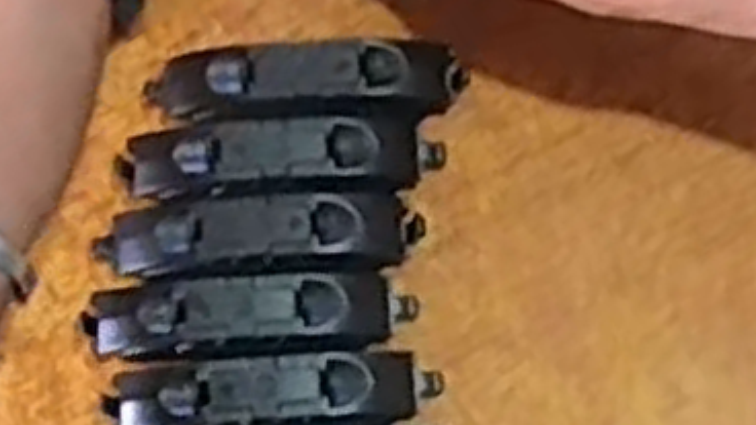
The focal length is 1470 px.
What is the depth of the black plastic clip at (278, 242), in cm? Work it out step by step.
Opposite edges: (96, 244), (422, 225)
Real size ≈ 8.2 cm
Apparent size = √((422 − 96)² + (244 − 225)²) = 327 px
Distance from the camera = focal length × real size / apparent size = 1470 × 8.2 / 327 = 36.9 cm
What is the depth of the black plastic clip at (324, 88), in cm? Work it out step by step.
Opposite edges: (144, 88), (466, 82)
Real size ≈ 8.4 cm
Apparent size = √((466 − 144)² + (88 − 82)²) = 322 px
Distance from the camera = focal length × real size / apparent size = 1470 × 8.4 / 322 = 38.3 cm
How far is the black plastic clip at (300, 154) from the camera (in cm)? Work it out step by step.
Opposite edges: (117, 163), (441, 148)
Real size ≈ 8.3 cm
Apparent size = √((441 − 117)² + (163 − 148)²) = 324 px
Distance from the camera = focal length × real size / apparent size = 1470 × 8.3 / 324 = 37.7 cm
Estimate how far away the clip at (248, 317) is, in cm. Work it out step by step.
Opposite edges: (81, 326), (415, 304)
Real size ≈ 8.4 cm
Apparent size = √((415 − 81)² + (326 − 304)²) = 335 px
Distance from the camera = focal length × real size / apparent size = 1470 × 8.4 / 335 = 36.9 cm
